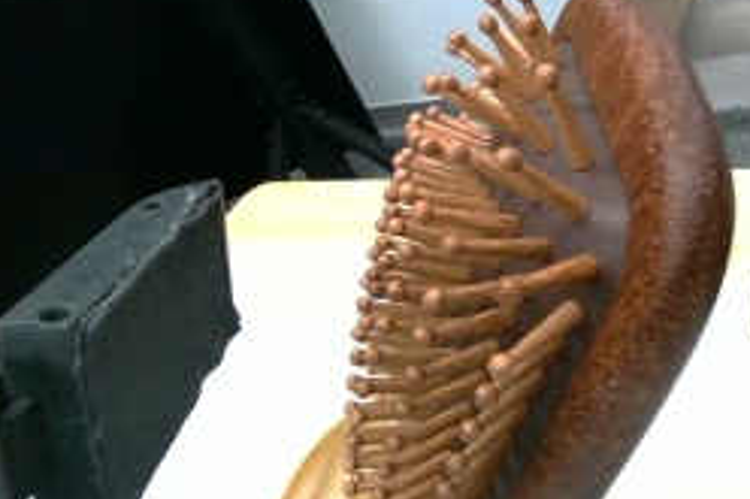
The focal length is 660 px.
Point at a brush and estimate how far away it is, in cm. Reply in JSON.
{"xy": [548, 252], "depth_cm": 7.8}
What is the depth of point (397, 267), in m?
0.092
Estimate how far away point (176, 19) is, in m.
1.438
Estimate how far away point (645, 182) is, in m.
0.079
